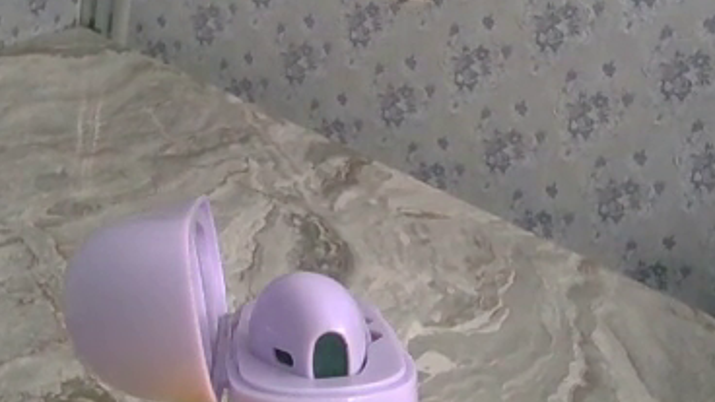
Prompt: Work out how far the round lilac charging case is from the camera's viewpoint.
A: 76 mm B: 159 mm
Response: A

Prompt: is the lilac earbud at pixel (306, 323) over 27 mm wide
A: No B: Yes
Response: A

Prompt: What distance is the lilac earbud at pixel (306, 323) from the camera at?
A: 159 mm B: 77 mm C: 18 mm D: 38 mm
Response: B

